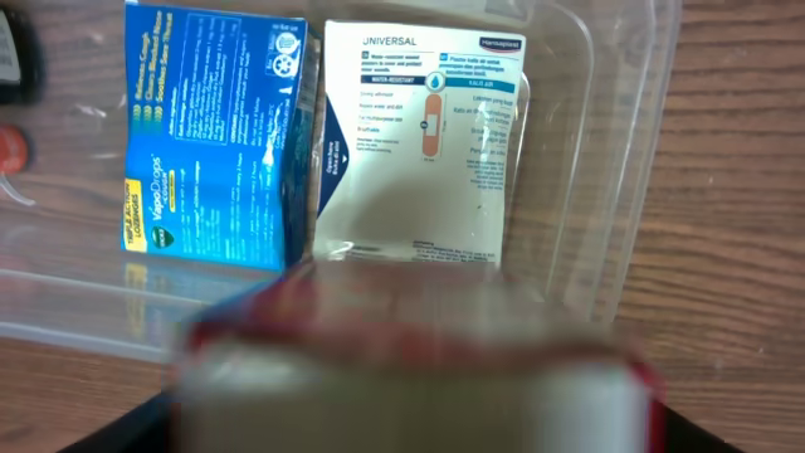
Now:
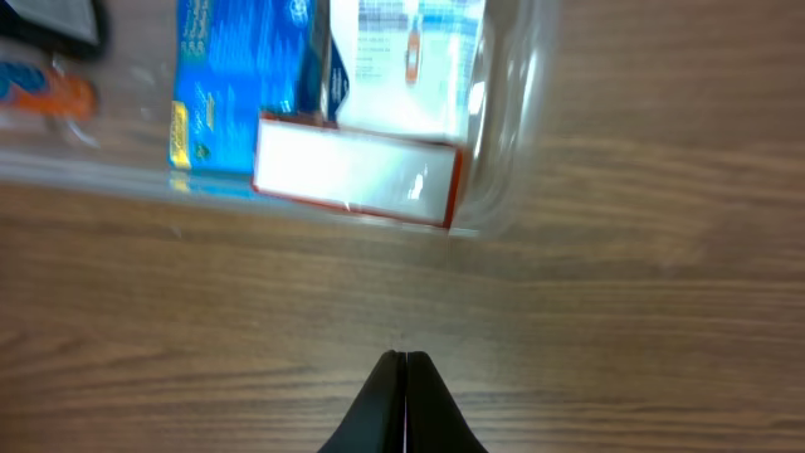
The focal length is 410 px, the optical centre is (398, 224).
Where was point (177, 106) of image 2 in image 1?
[131, 185]
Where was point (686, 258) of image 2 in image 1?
[743, 358]
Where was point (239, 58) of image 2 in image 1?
[209, 129]
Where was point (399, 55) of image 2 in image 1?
[414, 127]
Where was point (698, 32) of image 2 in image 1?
[782, 96]
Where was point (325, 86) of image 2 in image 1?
[318, 157]
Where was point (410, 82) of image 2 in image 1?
[428, 160]
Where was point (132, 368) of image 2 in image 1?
out of view
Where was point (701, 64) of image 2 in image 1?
[781, 136]
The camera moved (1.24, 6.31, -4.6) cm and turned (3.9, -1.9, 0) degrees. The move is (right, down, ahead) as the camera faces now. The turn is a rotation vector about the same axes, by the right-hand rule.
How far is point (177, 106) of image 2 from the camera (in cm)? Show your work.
In image 1: (131, 185)
Lens distortion: small
With the camera's turn undone = (131, 185) rotated by (-3.9, 1.9, 0) degrees = (151, 214)
Shift in y = 214 − 106 = 108 px
Pixels from centre = 214 − 224 = -10 px
Depth = (focal length × move down − pixels from centre × move ahead) ÷ shift = (410 × 6.31 − (-10) × (-4.6)) ÷ 108 = (2587.1 − 46) ÷ 108 = 2541.1 ÷ 108 = 23.5 cm
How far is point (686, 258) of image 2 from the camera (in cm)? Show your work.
In image 1: (743, 358)
Lens distortion: small
With the camera's turn undone = (743, 358) rotated by (-3.9, 1.9, 0) degrees = (776, 394)
Shift in y = 394 − 258 = 136 px
Pixels from centre = 394 − 224 = 170 px
Depth = (focal length × move down − pixels from centre × move ahead) ÷ shift = (410 × 6.31 − 170 × (-4.6)) ÷ 136 = (2587.1 − (-782)) ÷ 136 = 3369.1 ÷ 136 = 24.8 cm
